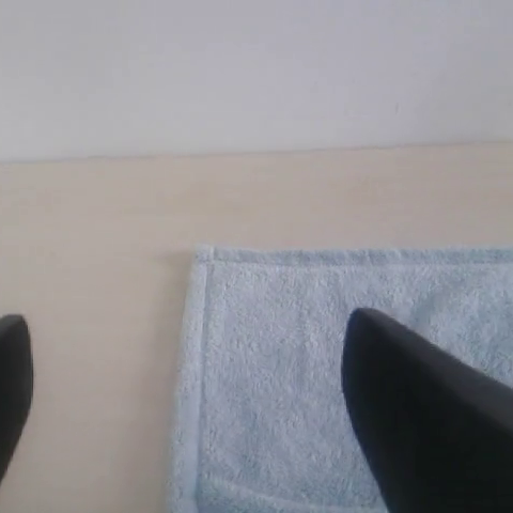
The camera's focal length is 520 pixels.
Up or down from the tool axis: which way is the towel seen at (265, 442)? Down
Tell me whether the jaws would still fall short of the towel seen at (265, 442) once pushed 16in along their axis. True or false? False
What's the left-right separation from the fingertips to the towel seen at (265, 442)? Right 0.050m
